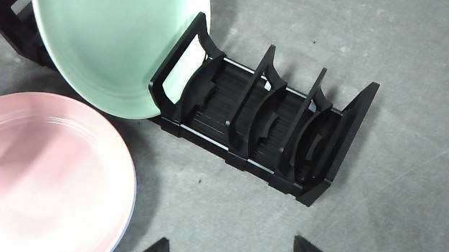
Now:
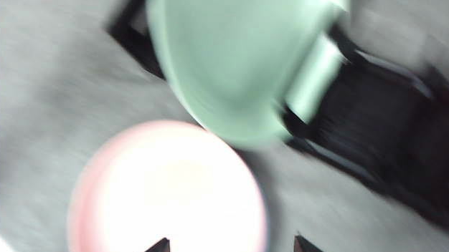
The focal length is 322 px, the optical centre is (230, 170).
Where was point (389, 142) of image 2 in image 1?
[240, 121]
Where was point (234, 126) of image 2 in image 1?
[111, 102]
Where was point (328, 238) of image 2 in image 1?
[197, 207]
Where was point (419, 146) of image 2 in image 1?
[261, 124]
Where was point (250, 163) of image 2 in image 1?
[129, 145]
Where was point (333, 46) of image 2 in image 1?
[198, 44]
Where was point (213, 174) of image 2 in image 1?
[91, 153]
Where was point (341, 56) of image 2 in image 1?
[204, 53]
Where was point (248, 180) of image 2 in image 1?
[125, 156]
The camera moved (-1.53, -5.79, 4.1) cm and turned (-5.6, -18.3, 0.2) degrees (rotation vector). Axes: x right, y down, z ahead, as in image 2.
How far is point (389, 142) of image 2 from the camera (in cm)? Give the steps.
Same point in image 1: (240, 121)
Lens distortion: small
Corrected for the turn = (240, 121) rotated by (5.6, 18.3, -0.2) degrees = (349, 83)
Disparity in y = 83 − 142 = -59 px
Pixels from centre = 83 − 170 = -87 px
Depth = (focal length × move down − pixels from centre × move ahead) / disparity = (322 × (-5.79) − (-87) × 4.1) / (-59) = (-1864.38 − (-356.7)) / (-59) = -1507.68 / (-59) = 25.6 cm
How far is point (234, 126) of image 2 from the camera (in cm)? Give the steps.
Same point in image 1: (111, 102)
Lens distortion: small
Corrected for the turn = (111, 102) rotated by (5.6, 18.3, -0.2) degrees = (217, 74)
Disparity in y = 74 − 126 = -52 px
Pixels from centre = 74 − 170 = -96 px
Depth = (focal length × move down − pixels from centre × move ahead) / disparity = (322 × (-5.79) − (-96) × 4.1) / (-52) = (-1864.38 − (-393.6)) / (-52) = -1470.78 / (-52) = 28.3 cm
